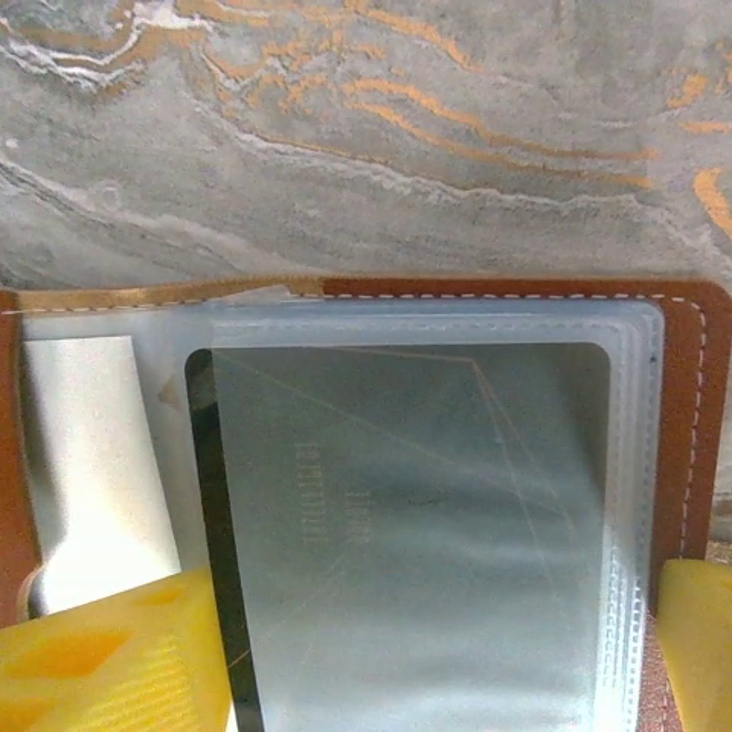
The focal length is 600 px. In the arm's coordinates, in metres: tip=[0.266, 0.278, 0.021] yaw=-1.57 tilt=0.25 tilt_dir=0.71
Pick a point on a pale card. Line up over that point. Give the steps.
Pale card: pixel (87, 443)
Going straight down, the gripper lands at: (454, 592)
Gap right in the image ≈ -0.059 m
Gap up in the image ≈ 0.024 m
Image right, in the arm's axes = (cos(yaw), sin(yaw)) = (cos(-1.57), sin(-1.57)) = (0.001, -1.000)
Image up, in the arm's axes = (-sin(yaw), cos(yaw)) = (1.000, 0.001)
Move = gap right · image right + gap up · image up = -0.059 · (0.001, -1.000) + 0.024 · (1.000, 0.001) = (0.024, 0.059) m
Target = tip + move = (0.266, 0.278) + (0.024, 0.059) = (0.290, 0.337) m
Distance to move = √(0.024² + 0.059²) = 0.064 m
Already lined up (within 0.02 m)? 0.064 ≥ 0.02, so no
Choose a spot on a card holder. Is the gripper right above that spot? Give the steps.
Card holder: pixel (700, 397)
Going straight down, the gripper lands at: (454, 592)
Gap right in the image ≈ 0.035 m
Gap up in the image ≈ 0.031 m
Image right, in the arm's axes = (cos(yaw), sin(yaw)) = (cos(-1.57), sin(-1.57)) = (0.001, -1.000)
Image up, in the arm's axes = (-sin(yaw), cos(yaw)) = (1.000, 0.001)
Move = gap right · image right + gap up · image up = 0.035 · (0.001, -1.000) + 0.031 · (1.000, 0.001) = (0.031, -0.035) m
Target = tip + move = (0.266, 0.278) + (0.031, -0.035) = (0.297, 0.243) m
Distance to move = √(0.031² + (-0.035)²) = 0.047 m
Lined up (within 0.02 m)? 0.047 ≥ 0.02, so no
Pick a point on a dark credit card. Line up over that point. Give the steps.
Dark credit card: pixel (415, 504)
Going straight down, the gripper lands at: (454, 592)
Gap right in the image ≈ -0.005 m
Gap up in the image ≈ 0.017 m
Image right, in the arm's axes = (cos(yaw), sin(yaw)) = (cos(-1.57), sin(-1.57)) = (0.001, -1.000)
Image up, in the arm's axes = (-sin(yaw), cos(yaw)) = (1.000, 0.001)
Move = gap right · image right + gap up · image up = -0.005 · (0.001, -1.000) + 0.017 · (1.000, 0.001) = (0.017, 0.005) m
Target = tip + move = (0.266, 0.278) + (0.017, 0.005) = (0.283, 0.283) m
Distance to move = √(0.017² + 0.005²) = 0.018 m
Already lined up (within 0.02 m)? 0.018 < 0.02, so yes
